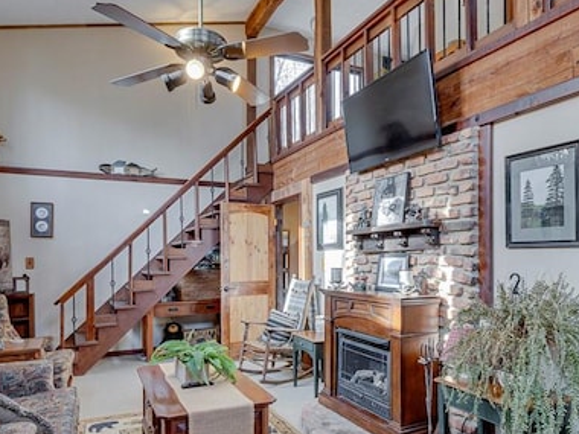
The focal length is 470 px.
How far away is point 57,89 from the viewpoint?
678 cm

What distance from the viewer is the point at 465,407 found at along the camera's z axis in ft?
8.85

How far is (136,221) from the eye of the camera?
6938mm

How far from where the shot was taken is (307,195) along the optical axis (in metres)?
5.68

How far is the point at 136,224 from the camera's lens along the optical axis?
693 centimetres

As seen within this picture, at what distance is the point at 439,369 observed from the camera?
317cm

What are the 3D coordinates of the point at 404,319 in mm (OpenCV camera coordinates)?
(806, 718, 3234)

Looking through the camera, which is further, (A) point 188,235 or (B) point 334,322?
(A) point 188,235

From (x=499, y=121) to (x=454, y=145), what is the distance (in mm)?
375

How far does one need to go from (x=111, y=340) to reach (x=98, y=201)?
6.82ft

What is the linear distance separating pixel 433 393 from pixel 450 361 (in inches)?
33.4

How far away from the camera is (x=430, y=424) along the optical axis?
3152 millimetres

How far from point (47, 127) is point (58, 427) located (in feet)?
16.9

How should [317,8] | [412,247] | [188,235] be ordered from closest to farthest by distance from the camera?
[412,247], [317,8], [188,235]

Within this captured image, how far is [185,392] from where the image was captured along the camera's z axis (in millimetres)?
2850

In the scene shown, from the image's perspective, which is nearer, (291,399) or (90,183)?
(291,399)

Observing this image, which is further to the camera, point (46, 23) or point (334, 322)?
point (46, 23)

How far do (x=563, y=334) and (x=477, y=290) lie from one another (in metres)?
0.98

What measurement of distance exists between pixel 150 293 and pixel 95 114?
2.79 metres

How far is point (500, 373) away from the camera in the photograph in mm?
2342

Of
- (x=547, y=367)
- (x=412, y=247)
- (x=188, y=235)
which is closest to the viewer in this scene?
(x=547, y=367)

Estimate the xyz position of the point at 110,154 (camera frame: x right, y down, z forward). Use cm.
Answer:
(-258, -88, 698)

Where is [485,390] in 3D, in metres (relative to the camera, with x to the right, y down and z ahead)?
(1.04, 0.92, 2.41)
